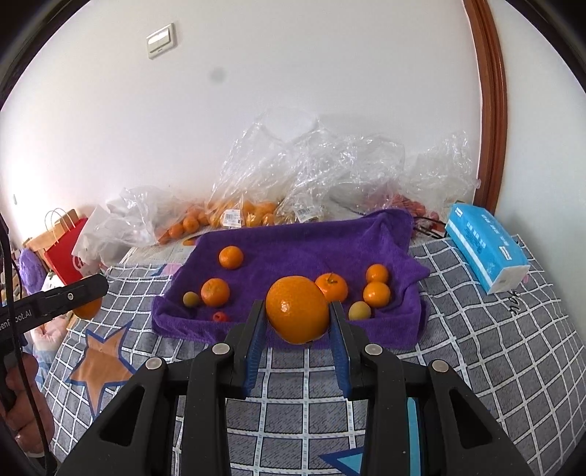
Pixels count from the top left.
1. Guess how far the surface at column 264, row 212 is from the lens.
~45.7 cm.
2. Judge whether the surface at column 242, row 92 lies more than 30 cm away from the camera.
Yes.
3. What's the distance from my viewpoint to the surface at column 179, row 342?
~25.6 cm.
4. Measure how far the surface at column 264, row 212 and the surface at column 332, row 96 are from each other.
~29.3 cm.
